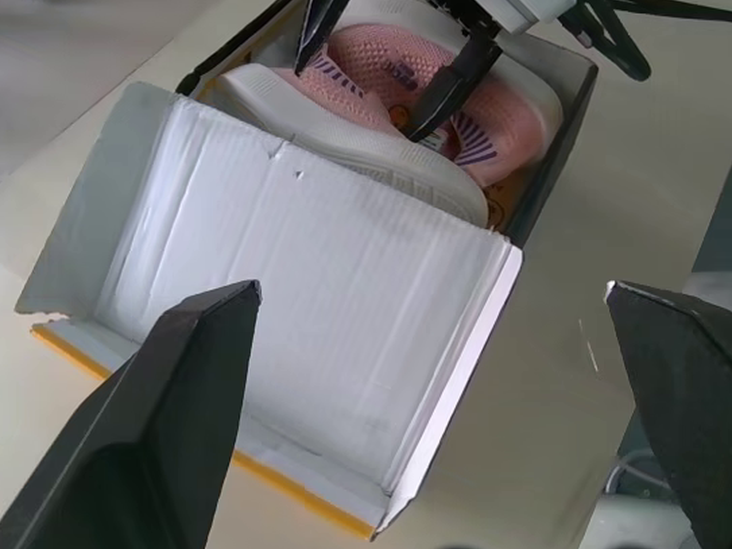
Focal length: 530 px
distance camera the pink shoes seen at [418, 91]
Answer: Approximately 29.2 cm.
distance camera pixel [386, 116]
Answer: Approximately 28.1 cm.
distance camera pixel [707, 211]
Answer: Approximately 31.7 cm.
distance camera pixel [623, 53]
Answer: Approximately 20.7 cm.
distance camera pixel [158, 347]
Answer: Approximately 7.3 cm.
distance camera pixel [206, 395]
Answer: Approximately 7.6 cm.
